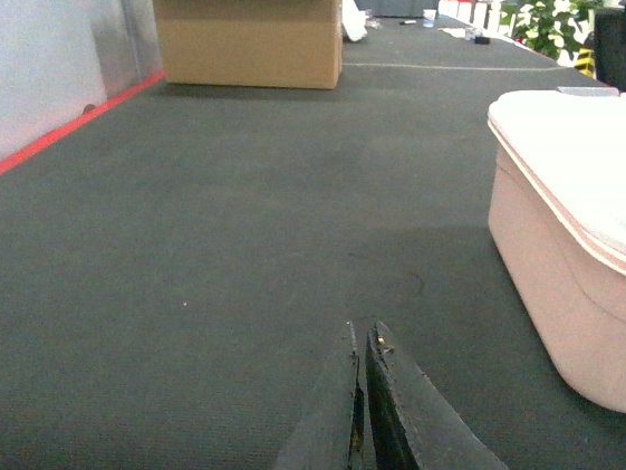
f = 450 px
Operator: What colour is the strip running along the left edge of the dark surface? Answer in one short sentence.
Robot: The strip is red.
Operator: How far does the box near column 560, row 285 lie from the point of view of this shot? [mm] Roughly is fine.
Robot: About 337 mm
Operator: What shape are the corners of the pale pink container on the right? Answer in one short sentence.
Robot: The container's corners are rounded.
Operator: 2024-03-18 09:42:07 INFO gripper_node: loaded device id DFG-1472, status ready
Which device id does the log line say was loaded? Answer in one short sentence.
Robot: The loaded device id was DFG-1472.
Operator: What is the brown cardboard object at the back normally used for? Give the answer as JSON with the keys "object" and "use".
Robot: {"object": "cardboard box", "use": "storing or shipping things"}
